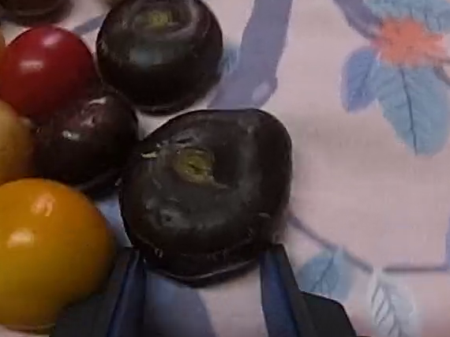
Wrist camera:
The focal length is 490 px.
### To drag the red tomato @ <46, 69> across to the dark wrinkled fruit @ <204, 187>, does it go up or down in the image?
down

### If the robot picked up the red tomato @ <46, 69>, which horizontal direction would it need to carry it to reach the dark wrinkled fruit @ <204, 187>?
right

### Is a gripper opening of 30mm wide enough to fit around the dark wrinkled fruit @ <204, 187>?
nope

